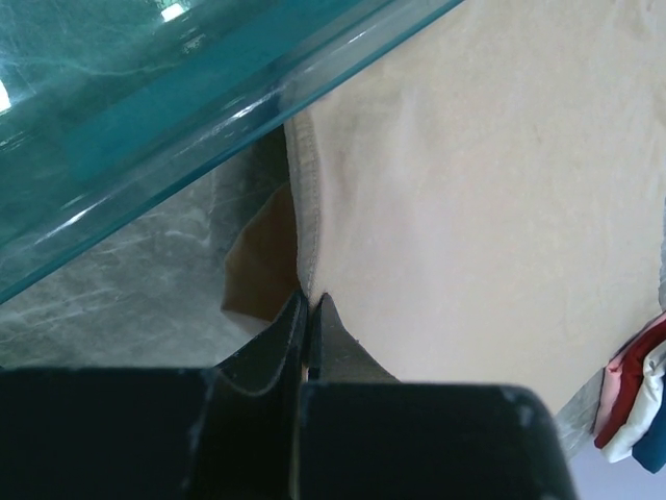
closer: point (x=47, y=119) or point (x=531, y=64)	point (x=47, y=119)
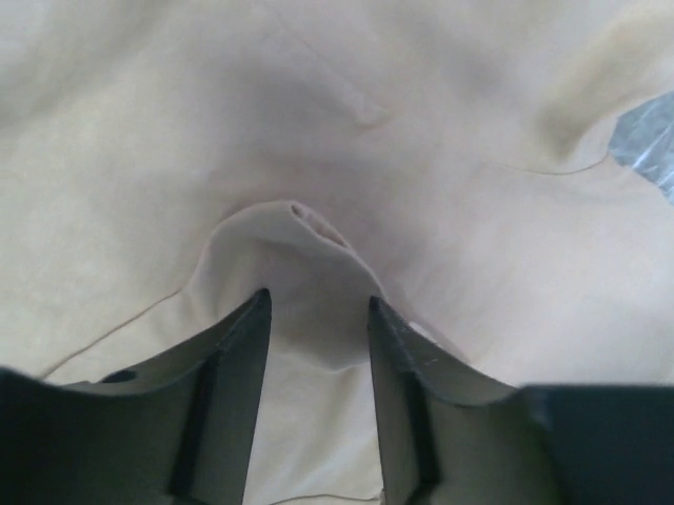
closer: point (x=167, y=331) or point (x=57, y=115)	point (x=57, y=115)
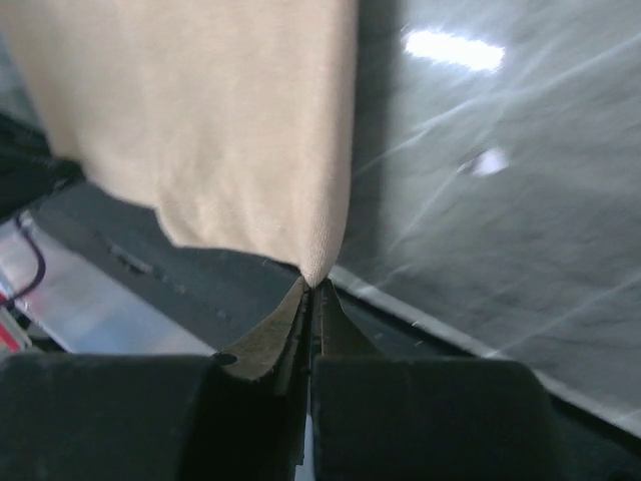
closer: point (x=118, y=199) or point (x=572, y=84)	point (x=572, y=84)
